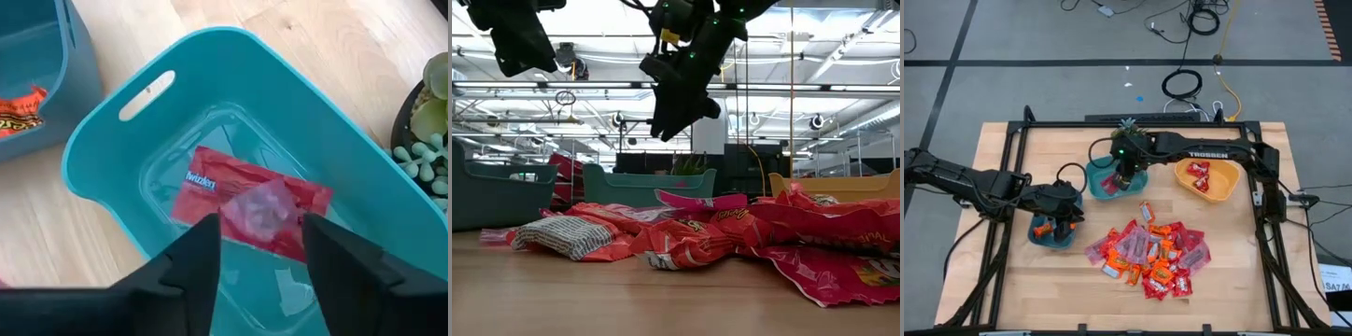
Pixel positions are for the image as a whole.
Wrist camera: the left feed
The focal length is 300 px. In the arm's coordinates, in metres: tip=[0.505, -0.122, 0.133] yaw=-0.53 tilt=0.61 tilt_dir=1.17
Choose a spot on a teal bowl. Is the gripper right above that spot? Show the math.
Teal bowl: pixel (121, 122)
Going straight down, the gripper lands at: (263, 234)
Gap right in the image ≈ -0.091 m
Gap up in the image ≈ 0.071 m
Image right, in the arm's axes = (cos(yaw), sin(yaw)) = (cos(-0.53), sin(-0.53)) = (0.863, -0.506)
Image up, in the arm's axes = (-sin(yaw), cos(yaw)) = (0.506, 0.863)
Move = gap right * image right + gap up * image up = -0.091 * (0.863, -0.506) + 0.071 * (0.506, 0.863) = (-0.043, 0.107) m
New position = tip + move = (0.505, -0.122) + (-0.043, 0.107) = (0.462, -0.015) m
Length of the move = sqrt((-0.043)^2 + 0.107^2) = 0.115 m
Lined up (within 0.02 m)? 0.115 >= 0.02, so no
